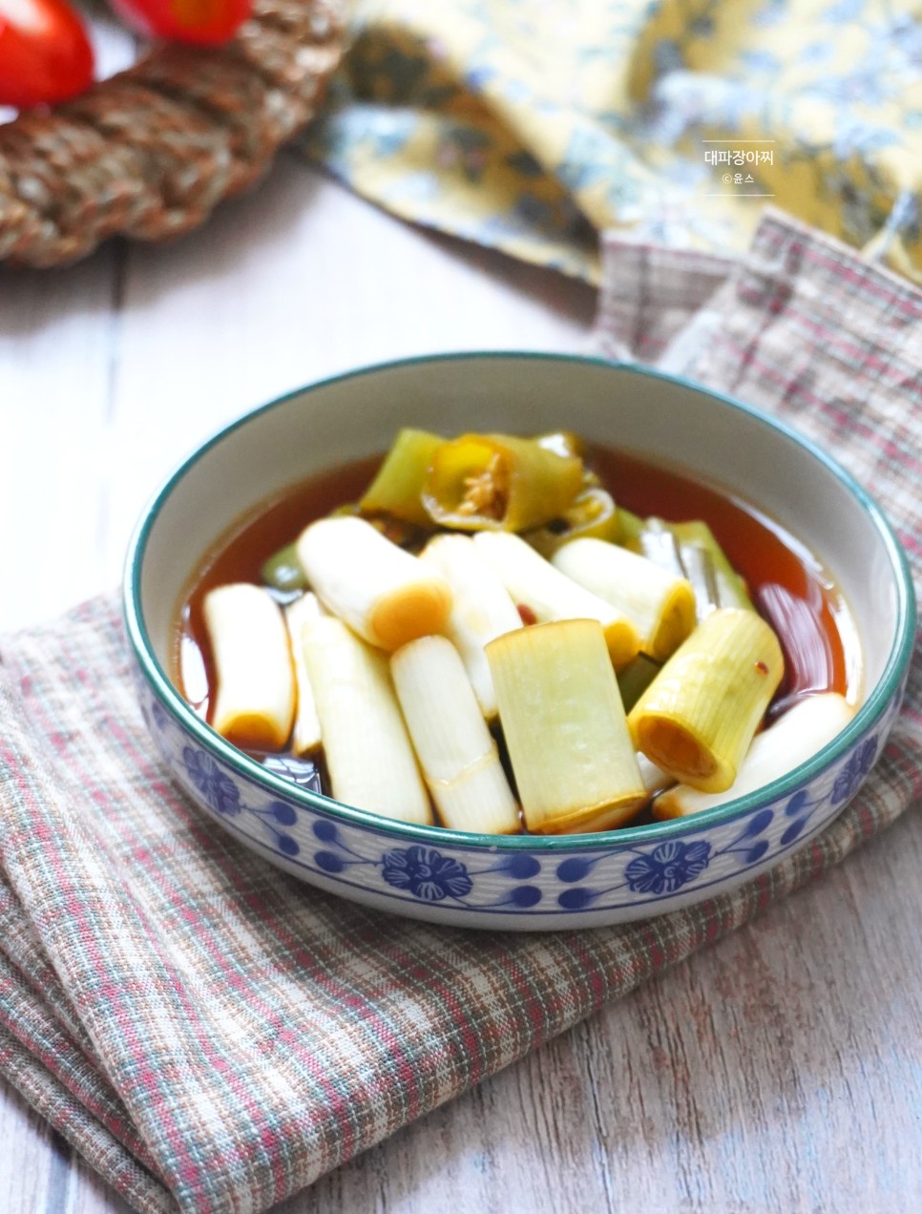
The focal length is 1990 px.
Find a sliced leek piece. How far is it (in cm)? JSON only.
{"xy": [565, 726], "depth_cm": 35.8}
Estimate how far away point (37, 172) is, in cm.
52.4
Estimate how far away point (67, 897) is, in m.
0.35
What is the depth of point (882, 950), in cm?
37.8
